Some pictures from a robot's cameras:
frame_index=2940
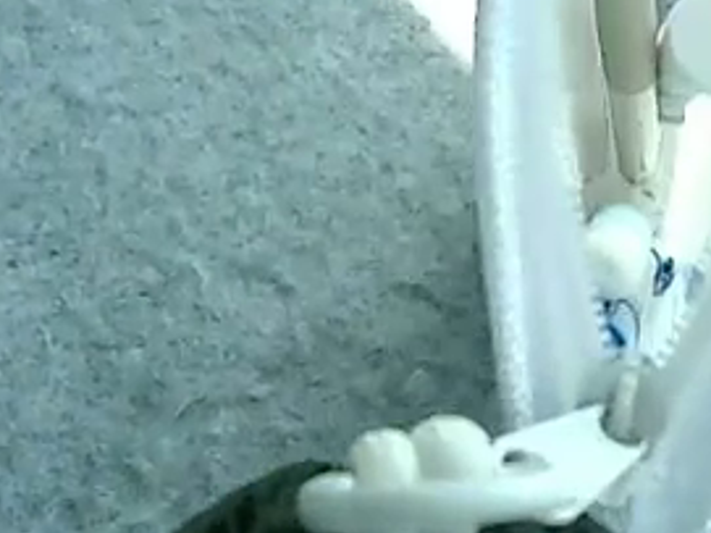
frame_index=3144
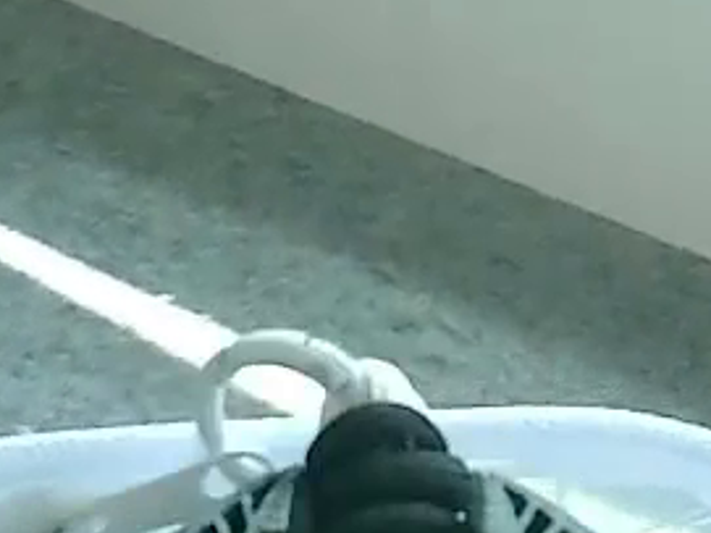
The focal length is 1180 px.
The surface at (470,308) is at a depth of 48.4 cm.
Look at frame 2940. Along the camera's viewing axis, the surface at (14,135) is 30.3 cm out.
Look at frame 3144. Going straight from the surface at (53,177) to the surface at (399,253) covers 14.9 cm.
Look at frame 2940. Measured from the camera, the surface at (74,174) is 29.8 cm away.
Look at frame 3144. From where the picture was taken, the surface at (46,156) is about 52.3 cm away.
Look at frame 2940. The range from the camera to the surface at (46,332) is 27.2 cm.
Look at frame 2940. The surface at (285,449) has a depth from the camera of 26.3 cm.
